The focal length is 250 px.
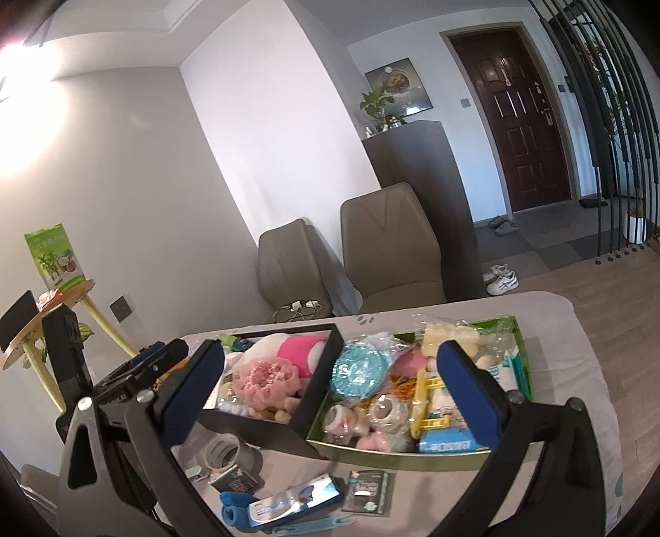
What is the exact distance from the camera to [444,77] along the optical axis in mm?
1712

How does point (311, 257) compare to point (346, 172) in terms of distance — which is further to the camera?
point (311, 257)

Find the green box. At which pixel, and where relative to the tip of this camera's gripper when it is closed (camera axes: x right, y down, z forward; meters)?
[413,457], offset (0.082, 0.155, 0.068)

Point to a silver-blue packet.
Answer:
(295, 498)

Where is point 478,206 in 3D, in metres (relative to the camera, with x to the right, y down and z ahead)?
(1.538, -0.659, 2.279)

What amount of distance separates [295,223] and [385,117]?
2.544 feet

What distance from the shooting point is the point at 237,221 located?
1483 mm

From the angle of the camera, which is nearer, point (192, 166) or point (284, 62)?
point (284, 62)

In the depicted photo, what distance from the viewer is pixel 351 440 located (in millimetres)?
263

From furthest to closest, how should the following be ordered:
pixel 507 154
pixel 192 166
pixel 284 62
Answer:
1. pixel 507 154
2. pixel 192 166
3. pixel 284 62

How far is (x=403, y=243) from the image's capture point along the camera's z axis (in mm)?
1119

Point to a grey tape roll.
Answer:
(229, 452)

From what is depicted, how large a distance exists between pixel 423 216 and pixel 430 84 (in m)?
1.776

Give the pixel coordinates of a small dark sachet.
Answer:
(365, 492)

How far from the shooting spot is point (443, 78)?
1722mm

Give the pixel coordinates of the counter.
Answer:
[578, 364]

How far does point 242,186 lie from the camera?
1.419 metres

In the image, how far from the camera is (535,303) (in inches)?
14.10

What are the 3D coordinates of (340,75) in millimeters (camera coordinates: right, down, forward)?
(52, -1103, 1138)

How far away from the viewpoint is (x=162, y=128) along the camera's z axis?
3.381 feet

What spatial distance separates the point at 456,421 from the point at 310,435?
0.179 metres

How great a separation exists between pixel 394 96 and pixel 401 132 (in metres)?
1.432
